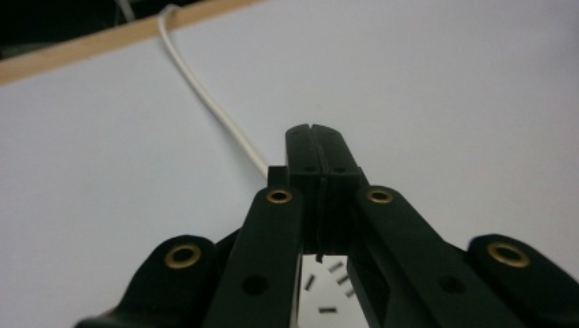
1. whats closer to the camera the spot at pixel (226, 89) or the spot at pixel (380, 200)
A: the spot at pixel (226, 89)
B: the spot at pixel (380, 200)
B: the spot at pixel (380, 200)
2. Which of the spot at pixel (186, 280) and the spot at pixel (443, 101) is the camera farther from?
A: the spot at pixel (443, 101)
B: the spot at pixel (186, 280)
A: the spot at pixel (443, 101)
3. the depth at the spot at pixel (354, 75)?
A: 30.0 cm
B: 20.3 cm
A: 30.0 cm
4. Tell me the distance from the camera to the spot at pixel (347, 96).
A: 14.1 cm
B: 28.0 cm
B: 28.0 cm
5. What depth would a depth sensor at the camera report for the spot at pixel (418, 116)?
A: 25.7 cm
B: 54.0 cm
A: 25.7 cm
